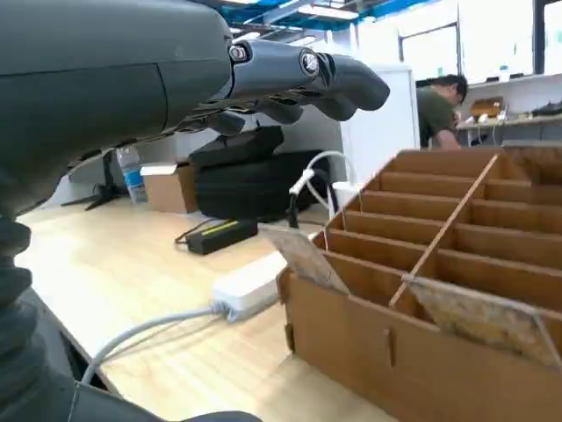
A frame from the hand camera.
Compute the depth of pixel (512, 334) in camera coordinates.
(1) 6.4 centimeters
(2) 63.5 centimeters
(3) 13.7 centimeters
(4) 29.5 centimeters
3
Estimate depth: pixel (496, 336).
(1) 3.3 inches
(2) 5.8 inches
2
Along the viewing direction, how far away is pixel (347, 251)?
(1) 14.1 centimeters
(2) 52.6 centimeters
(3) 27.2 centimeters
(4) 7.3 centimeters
3
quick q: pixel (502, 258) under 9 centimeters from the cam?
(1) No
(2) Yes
1
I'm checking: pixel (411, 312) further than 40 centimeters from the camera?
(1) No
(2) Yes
1
